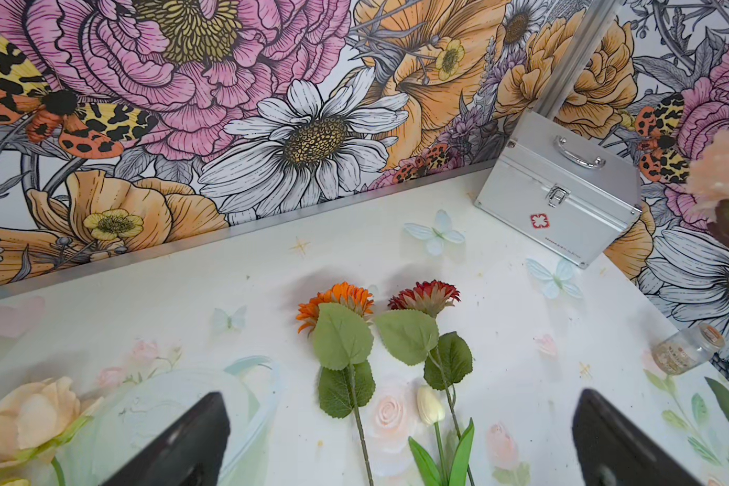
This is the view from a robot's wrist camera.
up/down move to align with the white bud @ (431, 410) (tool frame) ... 309 millimeters down
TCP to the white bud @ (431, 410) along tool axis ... 222 millimeters
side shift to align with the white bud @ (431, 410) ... 33 millimeters to the right
